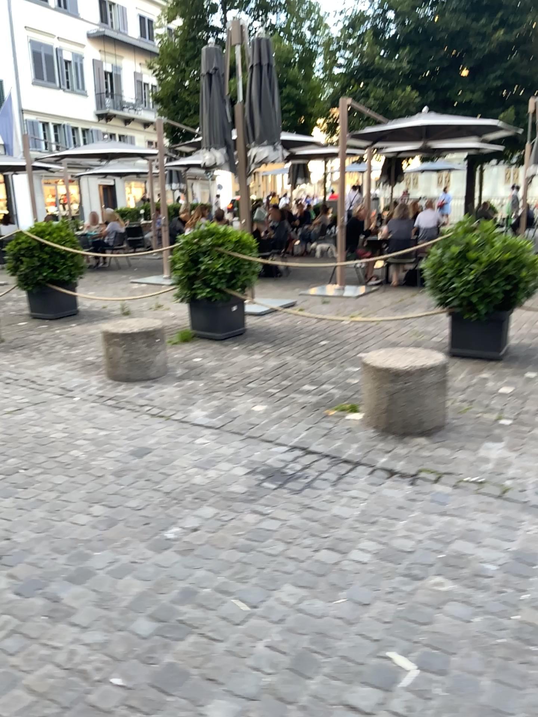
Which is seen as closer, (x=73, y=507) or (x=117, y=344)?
(x=73, y=507)

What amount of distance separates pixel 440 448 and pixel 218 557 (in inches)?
60.3

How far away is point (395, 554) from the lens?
229 centimetres

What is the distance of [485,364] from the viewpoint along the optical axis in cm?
482

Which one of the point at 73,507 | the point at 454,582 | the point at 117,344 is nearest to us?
the point at 454,582

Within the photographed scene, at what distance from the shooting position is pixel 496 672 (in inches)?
66.9

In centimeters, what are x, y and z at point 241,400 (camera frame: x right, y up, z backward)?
(-18, -34, -415)

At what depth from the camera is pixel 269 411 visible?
392cm

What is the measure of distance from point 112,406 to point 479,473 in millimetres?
2364

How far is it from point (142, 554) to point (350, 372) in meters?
2.76

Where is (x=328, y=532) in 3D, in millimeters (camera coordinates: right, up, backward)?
(245, -740, -2455)

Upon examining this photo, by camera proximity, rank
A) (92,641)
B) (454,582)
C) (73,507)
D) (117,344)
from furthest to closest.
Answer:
(117,344) → (73,507) → (454,582) → (92,641)

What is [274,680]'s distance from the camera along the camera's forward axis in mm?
1674

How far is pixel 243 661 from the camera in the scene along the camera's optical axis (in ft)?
5.75

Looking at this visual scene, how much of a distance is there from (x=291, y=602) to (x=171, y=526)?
2.30ft

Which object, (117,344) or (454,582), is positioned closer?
(454,582)

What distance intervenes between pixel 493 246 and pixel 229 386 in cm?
241

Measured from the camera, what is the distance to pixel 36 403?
13.5 feet

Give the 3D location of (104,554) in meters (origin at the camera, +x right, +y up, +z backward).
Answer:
(-0.63, -0.78, -2.31)

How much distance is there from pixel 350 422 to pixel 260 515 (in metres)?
1.24

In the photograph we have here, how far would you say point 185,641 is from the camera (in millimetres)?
1835

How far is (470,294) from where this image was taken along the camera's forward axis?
478 cm
